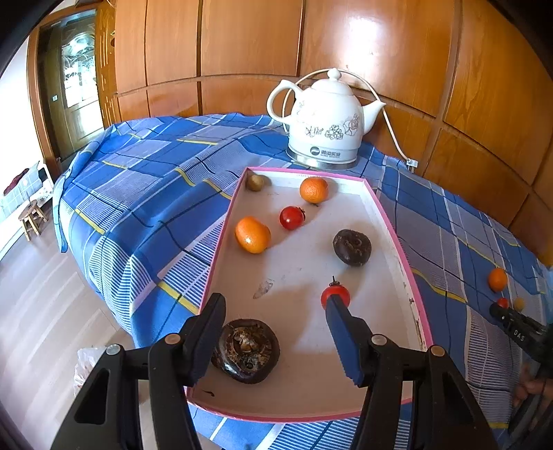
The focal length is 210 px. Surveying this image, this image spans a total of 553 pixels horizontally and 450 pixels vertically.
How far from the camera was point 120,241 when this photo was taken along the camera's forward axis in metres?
0.212

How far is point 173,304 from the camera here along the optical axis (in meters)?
0.178

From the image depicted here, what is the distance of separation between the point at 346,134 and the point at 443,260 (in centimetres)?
26.7

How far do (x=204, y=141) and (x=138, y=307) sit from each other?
0.432 metres

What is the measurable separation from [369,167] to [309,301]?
0.354 m

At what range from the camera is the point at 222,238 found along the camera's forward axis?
0.204 m

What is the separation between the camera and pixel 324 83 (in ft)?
1.009

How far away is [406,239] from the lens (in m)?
0.256

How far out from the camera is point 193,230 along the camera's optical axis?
24.2cm

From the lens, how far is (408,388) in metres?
0.131

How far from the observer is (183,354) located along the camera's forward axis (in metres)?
0.069

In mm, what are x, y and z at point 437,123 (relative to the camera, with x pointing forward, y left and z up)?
(353, -408, 296)

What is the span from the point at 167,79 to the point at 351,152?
31.82 inches

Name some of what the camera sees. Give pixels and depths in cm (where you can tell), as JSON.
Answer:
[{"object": "white electric kettle", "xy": [327, 121], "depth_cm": 32.1}, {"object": "pink-rimmed white tray", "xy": [311, 254], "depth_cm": 22.8}, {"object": "plastic bag", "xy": [86, 363]}, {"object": "small brown fruit", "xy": [255, 182], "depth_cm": 29.5}]

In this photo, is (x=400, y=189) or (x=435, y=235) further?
(x=400, y=189)

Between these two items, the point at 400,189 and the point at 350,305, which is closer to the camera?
the point at 350,305

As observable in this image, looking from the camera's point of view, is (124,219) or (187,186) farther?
(187,186)

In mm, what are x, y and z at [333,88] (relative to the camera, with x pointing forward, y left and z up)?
(303, -108, 279)
